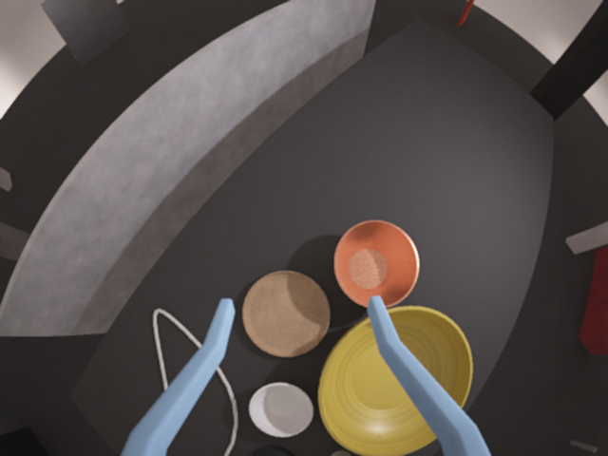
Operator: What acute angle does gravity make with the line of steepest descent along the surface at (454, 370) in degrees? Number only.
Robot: 31
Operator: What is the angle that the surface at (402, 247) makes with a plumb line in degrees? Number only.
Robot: 25
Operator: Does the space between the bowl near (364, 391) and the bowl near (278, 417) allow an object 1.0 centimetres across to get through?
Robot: yes
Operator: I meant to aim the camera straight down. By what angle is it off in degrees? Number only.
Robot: 16
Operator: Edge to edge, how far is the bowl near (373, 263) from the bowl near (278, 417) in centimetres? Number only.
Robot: 15.1
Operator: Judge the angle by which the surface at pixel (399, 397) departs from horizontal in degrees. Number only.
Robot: 0
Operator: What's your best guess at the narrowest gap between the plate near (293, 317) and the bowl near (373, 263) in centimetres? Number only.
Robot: 3.6
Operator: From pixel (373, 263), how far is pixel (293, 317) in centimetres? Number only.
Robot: 15.5
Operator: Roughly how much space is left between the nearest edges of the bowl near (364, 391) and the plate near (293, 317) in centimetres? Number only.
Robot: 3.0
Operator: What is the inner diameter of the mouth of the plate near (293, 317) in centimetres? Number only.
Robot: 13.0
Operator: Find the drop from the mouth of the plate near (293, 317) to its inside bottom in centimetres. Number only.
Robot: 1.0
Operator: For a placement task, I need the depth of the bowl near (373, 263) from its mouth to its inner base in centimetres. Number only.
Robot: 5.5
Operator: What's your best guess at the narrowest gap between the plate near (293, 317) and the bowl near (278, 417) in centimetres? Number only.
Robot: 4.1
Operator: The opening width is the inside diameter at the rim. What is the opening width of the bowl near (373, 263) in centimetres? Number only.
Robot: 12.2
